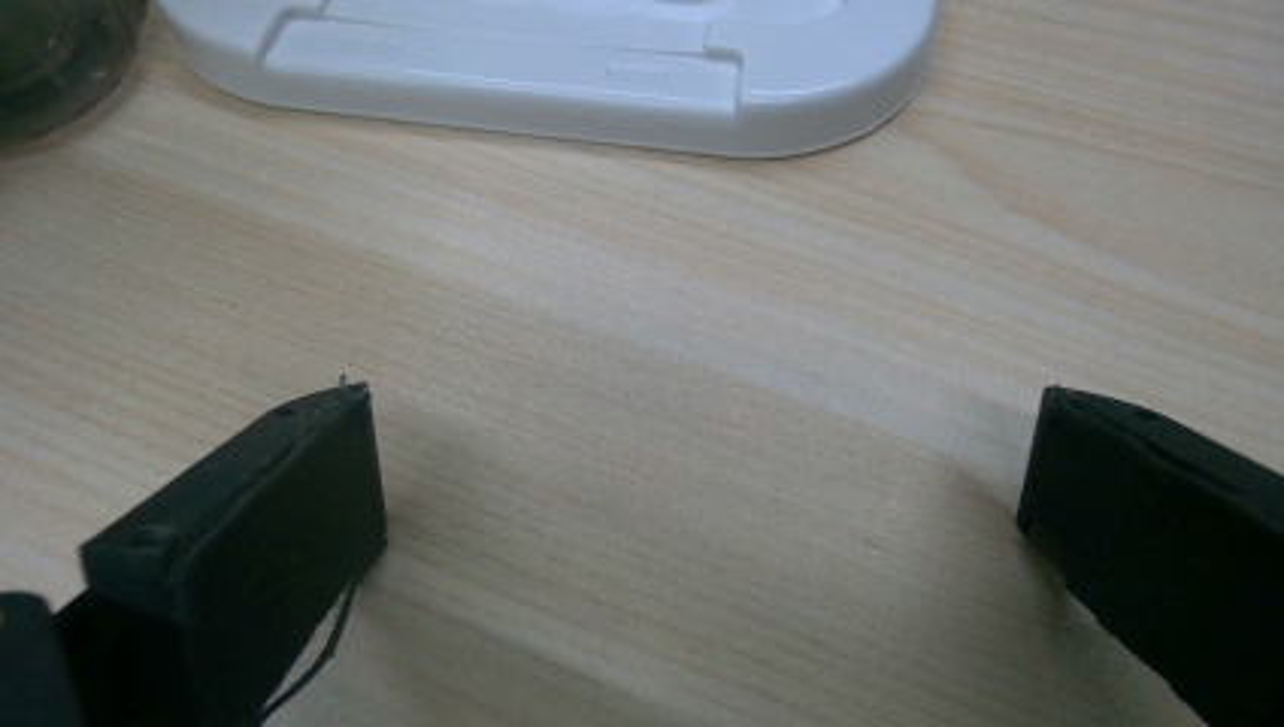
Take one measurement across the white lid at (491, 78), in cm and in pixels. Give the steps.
Actual size: about 14.4 cm
Opposite edges: (210, 78), (916, 78)
Size in pixels = 916 - 210 = 706 px
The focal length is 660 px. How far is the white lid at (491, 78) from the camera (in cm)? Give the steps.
Distance = focal length * actual size / size in pixels = 660 * 14.4 / 706 = 13.5 cm
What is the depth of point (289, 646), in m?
0.065
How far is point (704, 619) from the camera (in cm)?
9.2
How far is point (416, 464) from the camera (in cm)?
10.2
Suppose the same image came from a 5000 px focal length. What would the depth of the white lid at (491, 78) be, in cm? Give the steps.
Distance = focal length * actual size / size in pixels = 5000 * 14.4 / 706 = 102.0 cm
